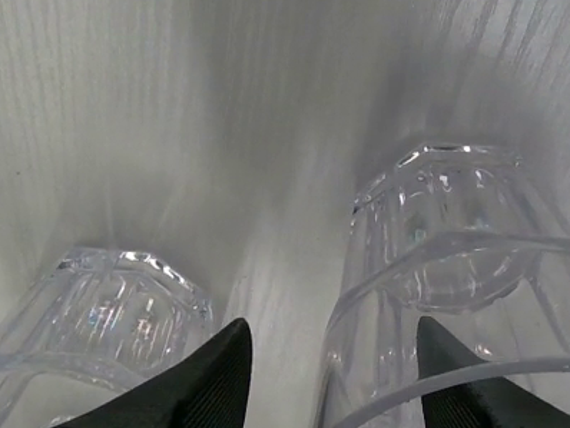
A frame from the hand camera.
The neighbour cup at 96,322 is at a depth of 19.6 centimetres.
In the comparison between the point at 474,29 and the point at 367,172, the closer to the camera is the point at 474,29.
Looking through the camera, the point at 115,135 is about 16.3 centimetres away.
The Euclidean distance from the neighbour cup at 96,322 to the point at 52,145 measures 6.4 centimetres.
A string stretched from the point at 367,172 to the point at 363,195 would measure 0.8 centimetres.
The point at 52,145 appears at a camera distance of 16.7 centimetres.
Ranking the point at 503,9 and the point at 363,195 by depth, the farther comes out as the point at 363,195.
